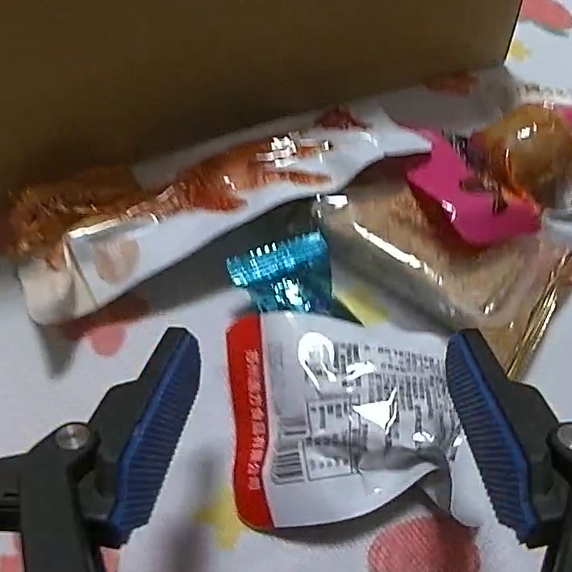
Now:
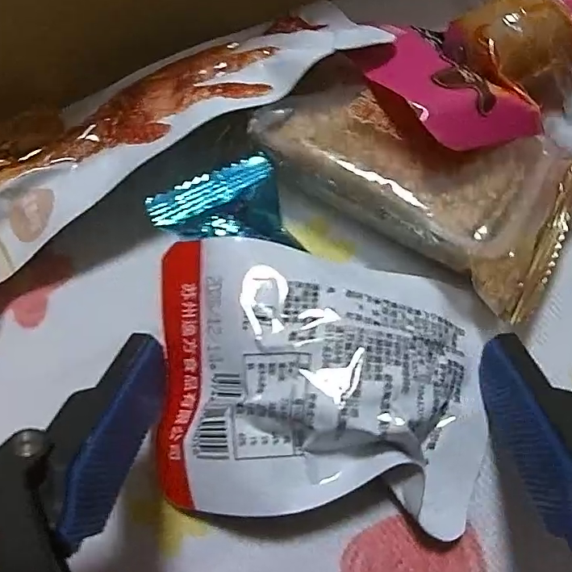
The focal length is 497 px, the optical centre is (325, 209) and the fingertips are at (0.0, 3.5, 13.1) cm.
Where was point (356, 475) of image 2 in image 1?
[399, 484]
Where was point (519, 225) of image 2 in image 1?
[518, 302]
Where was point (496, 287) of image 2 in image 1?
[498, 350]
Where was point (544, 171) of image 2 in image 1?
[540, 261]
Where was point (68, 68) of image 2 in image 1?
[137, 131]
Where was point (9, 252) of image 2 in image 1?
[92, 289]
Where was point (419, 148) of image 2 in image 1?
[446, 240]
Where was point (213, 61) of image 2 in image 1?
[279, 148]
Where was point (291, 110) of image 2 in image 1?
[346, 199]
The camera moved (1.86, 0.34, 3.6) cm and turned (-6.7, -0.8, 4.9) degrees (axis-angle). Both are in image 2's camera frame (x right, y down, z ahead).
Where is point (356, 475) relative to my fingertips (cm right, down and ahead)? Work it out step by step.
Match in image 1: (399, 484)
Lens distortion: too large to triangulate
Depth ≈ 9.5 cm
Right of the camera ≈ 0.7 cm
Down from the camera ≈ 5.7 cm
From the fingertips = (right, down, depth) - fingertips = (0.7, 5.7, 9.5) - (0.0, 3.5, 13.1) = (0.7, 2.2, -3.6) cm
Between the fingers? maybe
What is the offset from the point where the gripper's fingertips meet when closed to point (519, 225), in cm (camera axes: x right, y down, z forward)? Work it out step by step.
Match in image 1: (518, 302)
Lens distortion: too large to triangulate
Depth ≈ 12.1 cm
Right of the camera ≈ 5.0 cm
Down from the camera ≈ 0.4 cm
From the fingertips = (right, down, depth) - fingertips = (5.0, 0.4, 12.1) - (0.0, 3.5, 13.1) = (5.0, -3.1, -1.0) cm
Between the fingers? no
